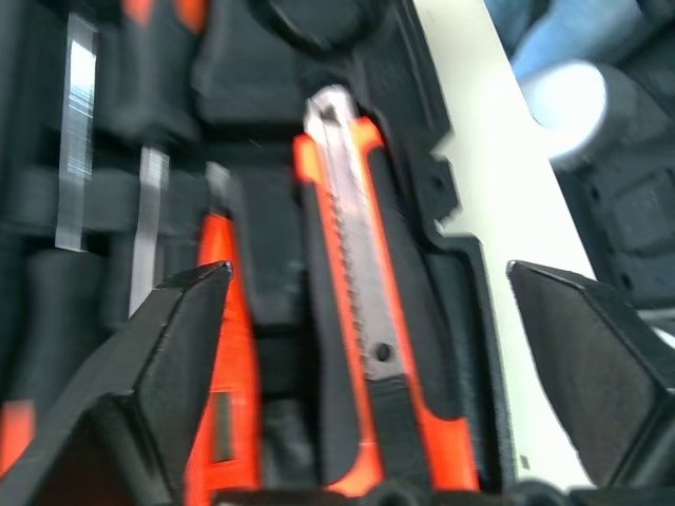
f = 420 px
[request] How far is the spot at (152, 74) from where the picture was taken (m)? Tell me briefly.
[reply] The spot at (152, 74) sits about 0.134 metres away.
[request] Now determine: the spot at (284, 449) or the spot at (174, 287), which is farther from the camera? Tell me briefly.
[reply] The spot at (284, 449) is further away.
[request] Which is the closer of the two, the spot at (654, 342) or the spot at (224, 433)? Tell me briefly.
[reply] The nearer one is the spot at (654, 342).
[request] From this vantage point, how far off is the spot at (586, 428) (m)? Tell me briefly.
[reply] Approximately 0.073 metres.
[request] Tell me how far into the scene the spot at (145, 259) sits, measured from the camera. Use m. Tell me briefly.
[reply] 0.120 metres or so.
